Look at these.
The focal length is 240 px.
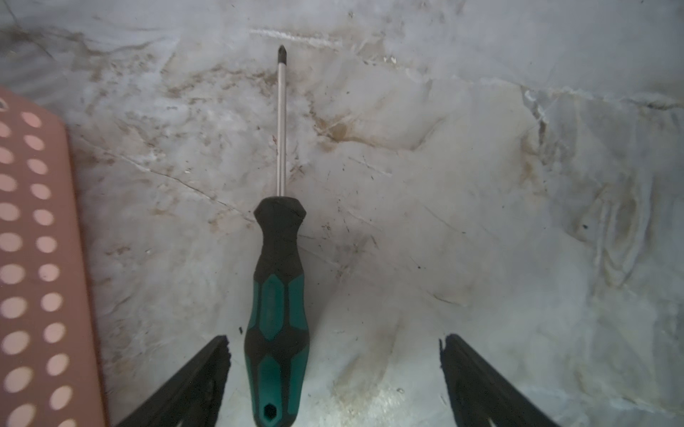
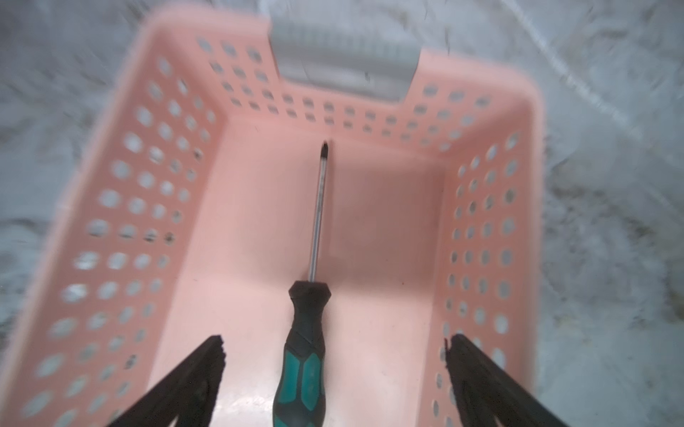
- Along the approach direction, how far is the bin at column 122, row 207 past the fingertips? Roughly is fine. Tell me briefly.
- 2 inches more.
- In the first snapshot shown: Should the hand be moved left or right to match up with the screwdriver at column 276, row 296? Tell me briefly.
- The screwdriver at column 276, row 296? left.
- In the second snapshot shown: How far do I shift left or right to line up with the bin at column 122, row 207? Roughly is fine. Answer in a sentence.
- I'd say 4 inches to the left.
